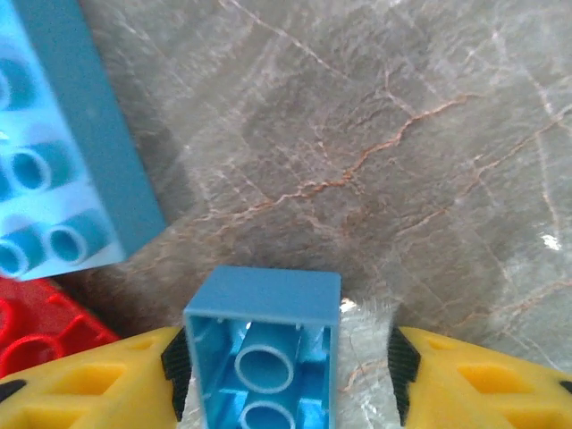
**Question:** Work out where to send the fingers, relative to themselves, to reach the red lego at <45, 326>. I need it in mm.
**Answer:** left by 65 mm, up by 5 mm and forward by 0 mm

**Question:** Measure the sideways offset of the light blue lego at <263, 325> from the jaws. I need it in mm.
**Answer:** left by 6 mm

